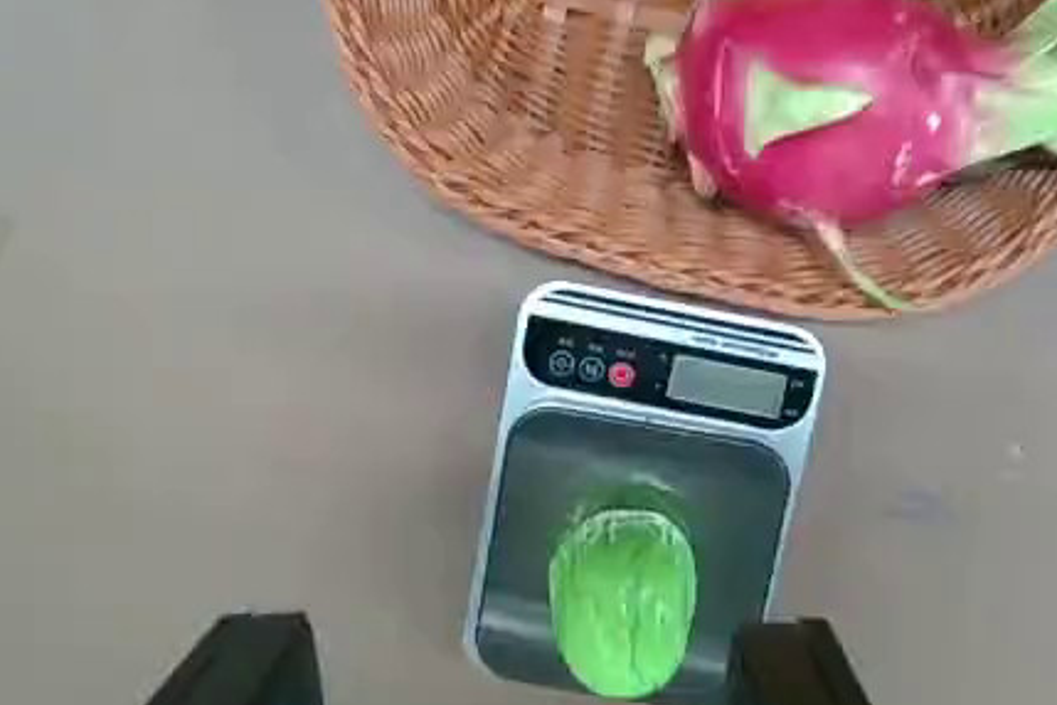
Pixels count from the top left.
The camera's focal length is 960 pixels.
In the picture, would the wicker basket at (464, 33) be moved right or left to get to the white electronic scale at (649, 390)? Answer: right
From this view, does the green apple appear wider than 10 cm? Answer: no
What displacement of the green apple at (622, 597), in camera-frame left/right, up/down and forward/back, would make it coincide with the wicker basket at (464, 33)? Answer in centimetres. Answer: left by 7.2, up by 24.9, forward by 5.0
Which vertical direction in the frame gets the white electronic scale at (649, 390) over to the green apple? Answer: down
